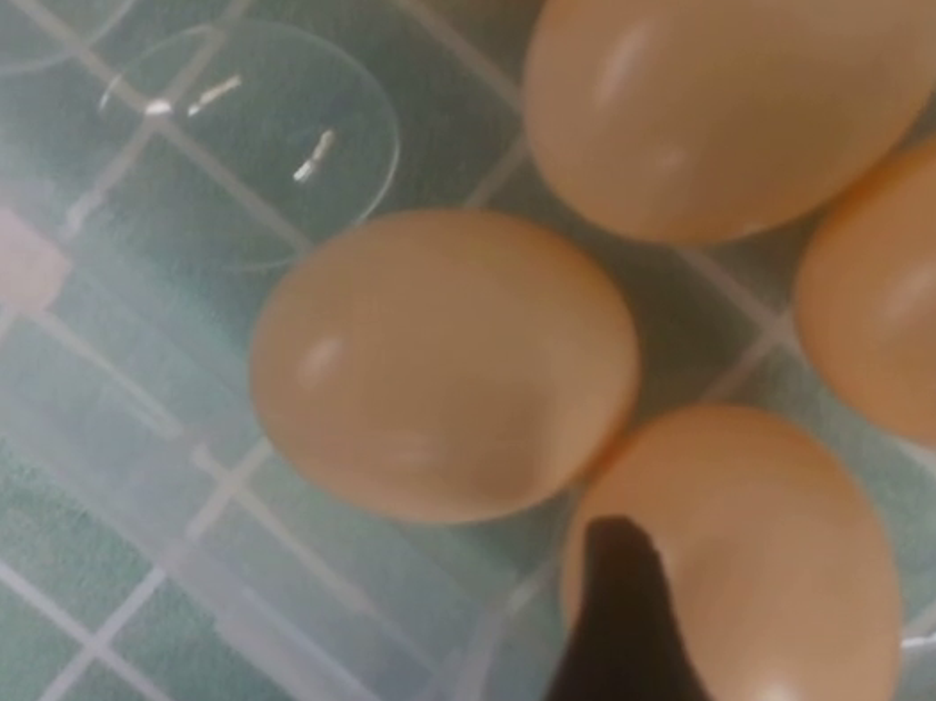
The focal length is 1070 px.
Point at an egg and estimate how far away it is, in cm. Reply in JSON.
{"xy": [774, 548], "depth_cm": 13.0}
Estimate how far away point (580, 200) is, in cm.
13.2
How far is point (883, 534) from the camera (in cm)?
13.8
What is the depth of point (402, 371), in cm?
12.8
